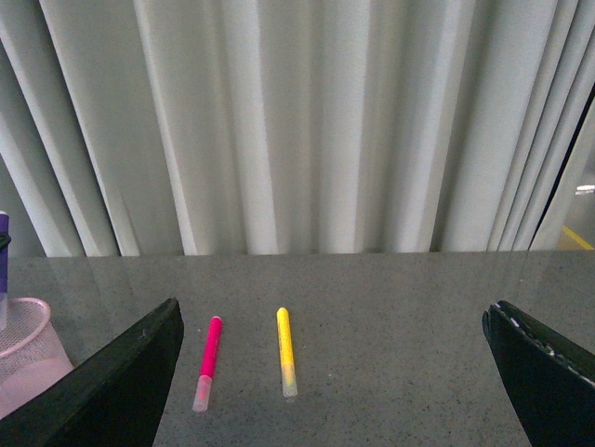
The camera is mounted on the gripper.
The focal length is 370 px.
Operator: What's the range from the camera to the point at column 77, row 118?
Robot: 55.1 centimetres
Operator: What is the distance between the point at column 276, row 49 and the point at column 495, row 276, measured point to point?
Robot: 48.2 centimetres
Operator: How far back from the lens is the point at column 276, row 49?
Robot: 51.1 centimetres
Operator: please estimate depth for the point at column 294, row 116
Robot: 58.6 centimetres
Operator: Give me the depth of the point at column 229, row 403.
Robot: 39.9 centimetres
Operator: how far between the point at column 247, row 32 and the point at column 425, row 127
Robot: 28.5 centimetres
